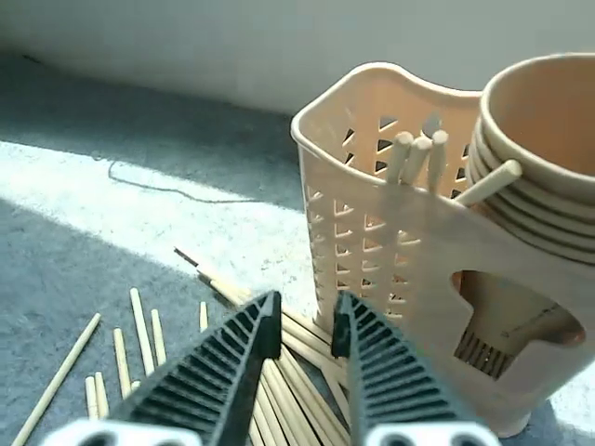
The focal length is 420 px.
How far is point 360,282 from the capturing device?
0.720ft

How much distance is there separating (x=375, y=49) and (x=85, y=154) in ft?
1.006

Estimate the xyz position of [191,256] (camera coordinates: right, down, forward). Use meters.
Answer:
(-0.092, 0.026, 0.331)

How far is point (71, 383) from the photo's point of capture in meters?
0.269

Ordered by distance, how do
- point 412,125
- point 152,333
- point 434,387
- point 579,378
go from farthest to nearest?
point 152,333 → point 579,378 → point 412,125 → point 434,387

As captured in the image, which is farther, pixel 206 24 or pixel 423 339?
pixel 206 24

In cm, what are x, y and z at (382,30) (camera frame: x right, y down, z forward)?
(6.4, -16.6, 36.0)

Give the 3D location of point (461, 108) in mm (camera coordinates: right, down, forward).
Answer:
(71, -53, 194)

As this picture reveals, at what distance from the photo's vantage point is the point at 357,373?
9.2 cm

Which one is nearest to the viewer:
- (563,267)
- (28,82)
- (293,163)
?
(563,267)

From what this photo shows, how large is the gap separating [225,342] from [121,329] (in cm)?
22.5

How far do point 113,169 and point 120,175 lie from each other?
1.3 cm

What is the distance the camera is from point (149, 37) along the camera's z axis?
468 millimetres

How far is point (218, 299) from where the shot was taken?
1.008 feet

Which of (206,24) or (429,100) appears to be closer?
(429,100)

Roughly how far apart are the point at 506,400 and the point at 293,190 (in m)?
0.238

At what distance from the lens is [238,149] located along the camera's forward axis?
42.9 cm

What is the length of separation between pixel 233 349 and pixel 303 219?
26.0 centimetres

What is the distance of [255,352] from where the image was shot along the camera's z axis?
4.21 inches

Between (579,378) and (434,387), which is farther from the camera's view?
(579,378)

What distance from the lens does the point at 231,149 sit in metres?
0.429

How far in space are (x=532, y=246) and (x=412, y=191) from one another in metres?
0.042

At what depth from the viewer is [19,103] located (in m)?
0.511
